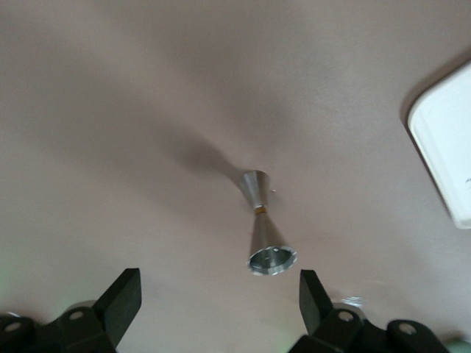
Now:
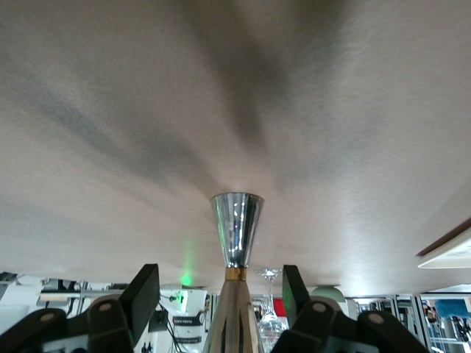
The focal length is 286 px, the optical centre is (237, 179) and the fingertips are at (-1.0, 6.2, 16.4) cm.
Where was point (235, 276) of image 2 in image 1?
[259, 211]
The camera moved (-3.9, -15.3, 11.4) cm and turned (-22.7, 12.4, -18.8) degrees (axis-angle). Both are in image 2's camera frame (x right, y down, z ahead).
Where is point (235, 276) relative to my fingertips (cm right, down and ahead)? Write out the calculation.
Same point in image 1: (259, 211)
Lens distortion: small
Corrected for the turn = (259, 211) rotated by (22.7, -12.4, 18.8) degrees = (204, 92)
Disparity in y = 92 - 276 = -184 px
Pixels from centre = 92 - 179 = -87 px
Depth = (focal length · move down - pixels from centre · move ahead) / disparity = (286 · (-15.3) - (-87) · 11.4) / (-184) = (-4375.8 - (-991.8)) / (-184) = -3384 / (-184) = 18.4 cm
Right of the camera = (x - centre x) · depth / focal length = (235 - 237) · 18.4 / 286 = -0.1 cm
Down from the camera = (y - centre y) · depth / focal length = (276 - 179) · 18.4 / 286 = 6.2 cm
From the fingertips = (right, down, depth) - fingertips = (-0.1, 6.2, 18.4) - (-1.0, 6.2, 16.4) = (0.9, 0.0, 2.0) cm
Between the fingers? no
